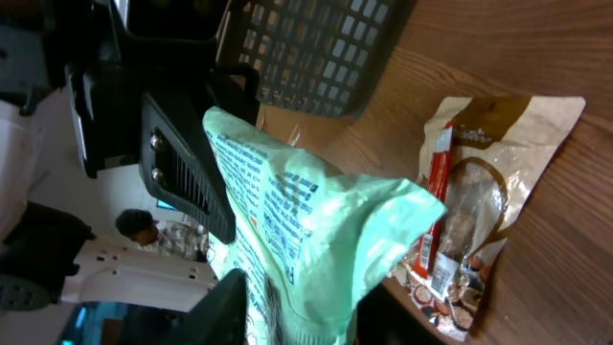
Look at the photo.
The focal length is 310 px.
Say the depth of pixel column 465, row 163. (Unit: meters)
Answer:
About 0.291 m from the camera.
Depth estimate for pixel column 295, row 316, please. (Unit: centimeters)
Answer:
7.7 cm or so.
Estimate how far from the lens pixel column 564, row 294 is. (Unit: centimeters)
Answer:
About 21.7 cm from the camera.
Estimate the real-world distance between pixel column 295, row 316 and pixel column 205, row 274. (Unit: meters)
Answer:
Approximately 0.365 m.
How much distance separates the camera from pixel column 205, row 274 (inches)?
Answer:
Somewhere near 15.9 in.
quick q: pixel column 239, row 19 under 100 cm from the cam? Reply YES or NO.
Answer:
YES
